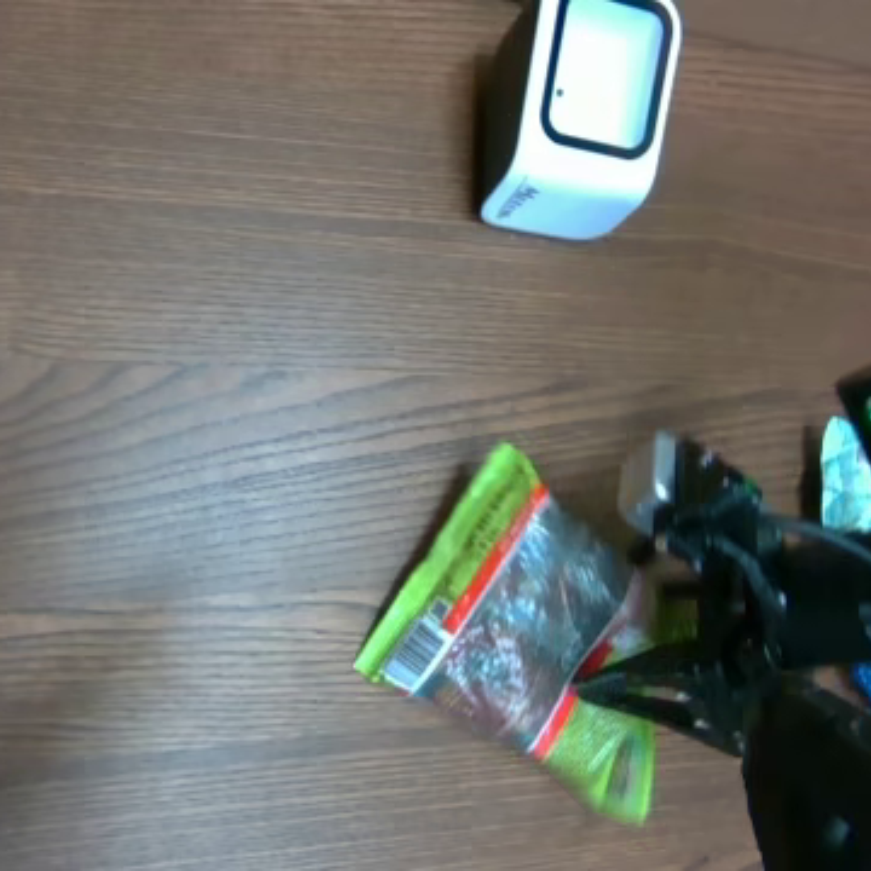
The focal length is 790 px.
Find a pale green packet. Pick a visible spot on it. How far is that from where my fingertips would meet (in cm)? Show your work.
Where the fingertips would meet: at (314, 716), depth ≈ 9.5 cm
Pale green packet: at (518, 596), depth ≈ 40.6 cm
Ahead = object depth - fingertip depth = 40.6 - 9.5 = 31.1 cm
Right of the fingertips ≈ 10.3 cm
Down from the fingertips ≈ 4.8 cm
Straight-line distance = sqrt(ahead^2 + right^2 + down^2) = sqrt(31.1^2 + 10.3^2 + 4.8^2) = 33.1 cm
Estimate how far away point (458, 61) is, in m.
0.493
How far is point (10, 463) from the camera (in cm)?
38.2
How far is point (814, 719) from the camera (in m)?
0.082
